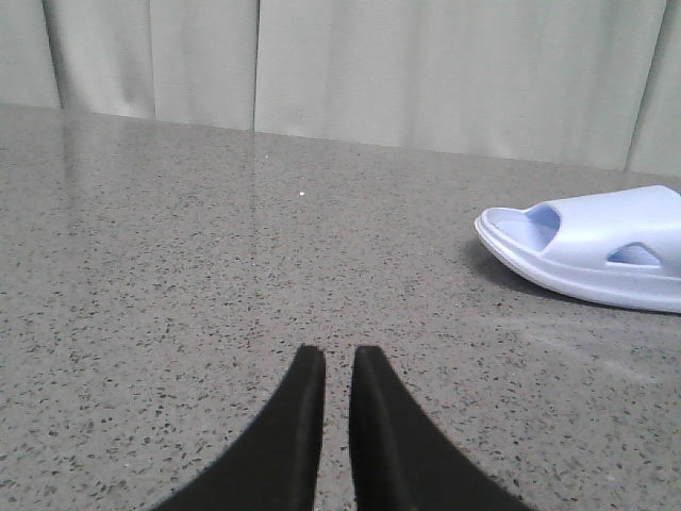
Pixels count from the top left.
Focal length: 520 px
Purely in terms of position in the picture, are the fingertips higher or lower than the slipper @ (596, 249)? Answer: lower
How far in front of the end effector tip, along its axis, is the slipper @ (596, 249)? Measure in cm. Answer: about 19.1 centimeters
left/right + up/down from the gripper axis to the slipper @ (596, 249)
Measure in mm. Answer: 154 millimeters to the right, then 46 millimeters down
